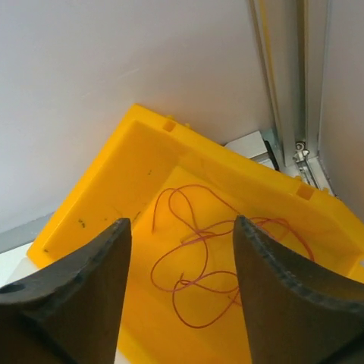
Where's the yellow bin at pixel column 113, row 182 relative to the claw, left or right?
left
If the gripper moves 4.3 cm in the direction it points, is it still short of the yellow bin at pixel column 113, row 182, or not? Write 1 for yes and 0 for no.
1
